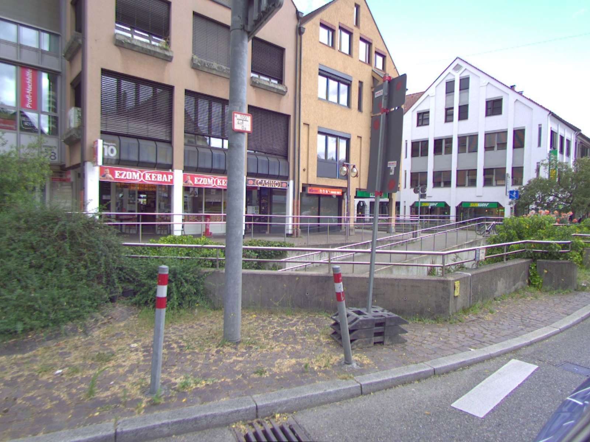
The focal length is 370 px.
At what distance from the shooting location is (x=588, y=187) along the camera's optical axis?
26.2 m

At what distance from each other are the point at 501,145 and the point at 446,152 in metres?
5.03

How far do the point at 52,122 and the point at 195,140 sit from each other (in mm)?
7231

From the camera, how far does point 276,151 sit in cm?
1927

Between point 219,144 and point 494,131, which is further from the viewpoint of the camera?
point 494,131

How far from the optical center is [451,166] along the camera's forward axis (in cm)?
3847

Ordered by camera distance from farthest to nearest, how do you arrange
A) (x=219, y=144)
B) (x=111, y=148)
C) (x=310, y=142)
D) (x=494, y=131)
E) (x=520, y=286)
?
(x=494, y=131) > (x=310, y=142) > (x=219, y=144) > (x=111, y=148) > (x=520, y=286)

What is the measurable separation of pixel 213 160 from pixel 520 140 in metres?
34.1

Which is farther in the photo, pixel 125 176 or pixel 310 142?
pixel 310 142

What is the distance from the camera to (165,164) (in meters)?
15.1

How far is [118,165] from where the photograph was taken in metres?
14.9

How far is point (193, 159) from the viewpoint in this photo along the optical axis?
626 inches

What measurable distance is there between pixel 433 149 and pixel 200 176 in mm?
30834

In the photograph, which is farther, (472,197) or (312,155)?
(472,197)

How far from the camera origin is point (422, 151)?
41.0m

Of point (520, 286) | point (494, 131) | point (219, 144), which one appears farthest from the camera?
point (494, 131)

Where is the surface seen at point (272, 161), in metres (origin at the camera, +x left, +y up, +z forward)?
(1.18, 2.98, 18.86)

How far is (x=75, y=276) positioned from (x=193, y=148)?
12059 millimetres

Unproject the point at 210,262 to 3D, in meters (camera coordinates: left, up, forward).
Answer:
(3.10, -1.46, 13.35)

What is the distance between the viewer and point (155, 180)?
14.7 metres

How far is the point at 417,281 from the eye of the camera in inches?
549

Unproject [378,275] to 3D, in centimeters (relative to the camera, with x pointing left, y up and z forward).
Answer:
(-343, -217, 1521)

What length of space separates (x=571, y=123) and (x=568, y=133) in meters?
1.03
